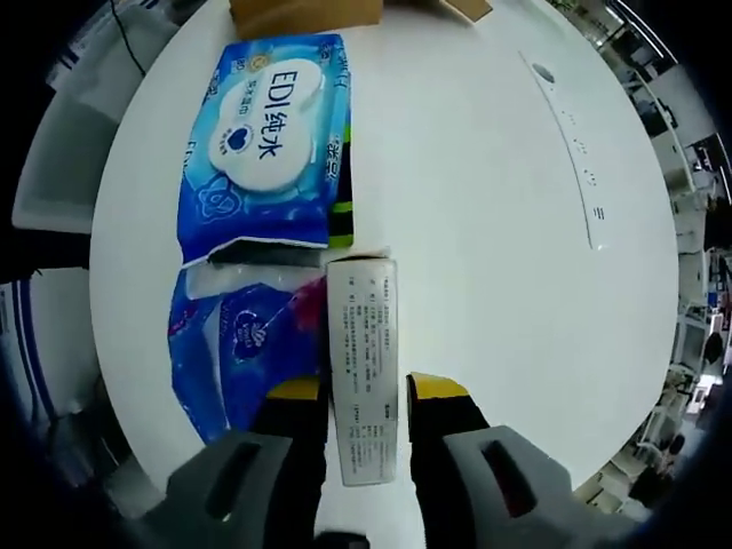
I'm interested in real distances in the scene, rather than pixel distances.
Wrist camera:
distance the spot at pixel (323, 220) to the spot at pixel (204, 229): 7.5 cm
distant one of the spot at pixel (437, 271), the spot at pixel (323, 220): The spot at pixel (437, 271)
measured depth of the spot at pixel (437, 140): 16.2 cm
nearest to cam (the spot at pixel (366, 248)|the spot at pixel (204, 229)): The spot at pixel (204, 229)
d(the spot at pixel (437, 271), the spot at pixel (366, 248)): 5.0 cm
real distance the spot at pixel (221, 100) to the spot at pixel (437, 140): 17.1 cm
